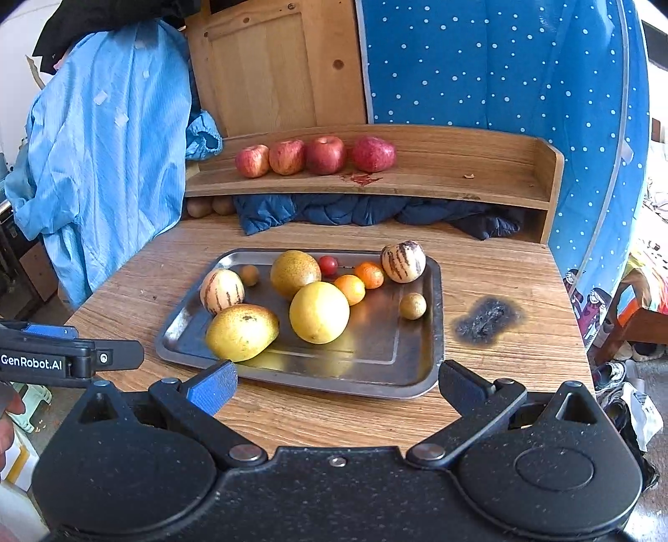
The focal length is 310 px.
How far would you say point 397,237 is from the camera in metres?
0.44

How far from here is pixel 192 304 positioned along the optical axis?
1.176ft

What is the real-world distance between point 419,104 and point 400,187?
6.08 inches

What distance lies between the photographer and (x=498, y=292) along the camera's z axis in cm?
32.5

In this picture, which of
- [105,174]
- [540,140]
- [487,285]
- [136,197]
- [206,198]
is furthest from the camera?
[206,198]

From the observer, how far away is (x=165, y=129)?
0.48 m

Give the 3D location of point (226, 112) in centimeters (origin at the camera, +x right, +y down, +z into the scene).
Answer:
(-22.3, -35.1, 53.5)

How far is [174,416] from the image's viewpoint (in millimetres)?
66

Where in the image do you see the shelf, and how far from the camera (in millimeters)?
(459, 184), 407 millimeters

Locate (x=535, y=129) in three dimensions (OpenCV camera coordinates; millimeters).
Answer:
(314, -249, 377)

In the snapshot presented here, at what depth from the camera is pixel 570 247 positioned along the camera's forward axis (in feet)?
1.48

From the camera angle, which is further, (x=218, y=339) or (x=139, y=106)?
(x=139, y=106)

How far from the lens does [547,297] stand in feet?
1.00

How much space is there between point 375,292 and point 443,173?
0.23 metres

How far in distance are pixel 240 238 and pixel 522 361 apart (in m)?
0.43

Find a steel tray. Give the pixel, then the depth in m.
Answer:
(416, 359), 0.270 m

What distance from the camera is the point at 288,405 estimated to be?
251mm

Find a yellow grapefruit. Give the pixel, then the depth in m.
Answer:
(320, 311), 0.274 m

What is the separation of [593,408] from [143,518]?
4.24 inches

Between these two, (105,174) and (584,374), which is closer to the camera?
(584,374)

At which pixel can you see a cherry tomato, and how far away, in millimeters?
(327,264), 376 millimeters
